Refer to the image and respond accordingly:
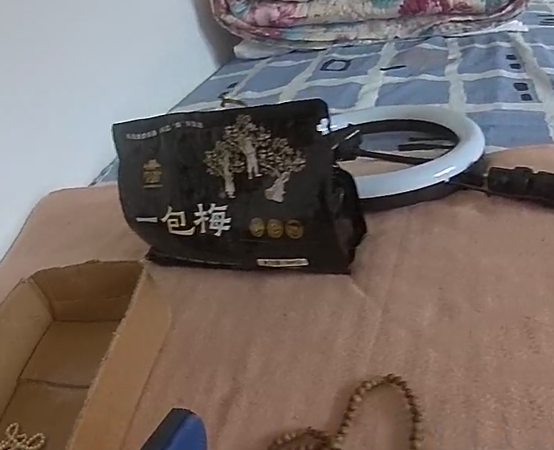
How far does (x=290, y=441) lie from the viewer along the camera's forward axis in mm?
298

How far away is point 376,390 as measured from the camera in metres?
0.313

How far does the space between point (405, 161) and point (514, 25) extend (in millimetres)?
712

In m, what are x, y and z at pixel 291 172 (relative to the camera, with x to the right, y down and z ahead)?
(0.011, -0.043, 0.403)

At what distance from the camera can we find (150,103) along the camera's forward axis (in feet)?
3.242

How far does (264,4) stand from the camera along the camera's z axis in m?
1.084

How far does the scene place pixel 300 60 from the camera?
3.533 feet

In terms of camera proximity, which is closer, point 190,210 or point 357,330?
point 357,330

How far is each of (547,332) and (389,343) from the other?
0.383 feet

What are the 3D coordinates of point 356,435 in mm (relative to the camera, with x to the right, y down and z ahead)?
(47, 133, 289)

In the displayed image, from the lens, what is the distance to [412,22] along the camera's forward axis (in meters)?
1.023

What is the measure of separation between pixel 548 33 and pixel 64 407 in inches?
44.93

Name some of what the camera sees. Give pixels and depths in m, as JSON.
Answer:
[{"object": "pink blanket", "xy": [544, 344], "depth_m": 0.299}]

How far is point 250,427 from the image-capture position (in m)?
0.318

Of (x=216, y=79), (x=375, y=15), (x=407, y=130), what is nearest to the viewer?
(x=407, y=130)

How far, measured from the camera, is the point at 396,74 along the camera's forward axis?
0.852 m

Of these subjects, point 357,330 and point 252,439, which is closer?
point 252,439

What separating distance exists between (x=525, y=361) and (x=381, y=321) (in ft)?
0.374
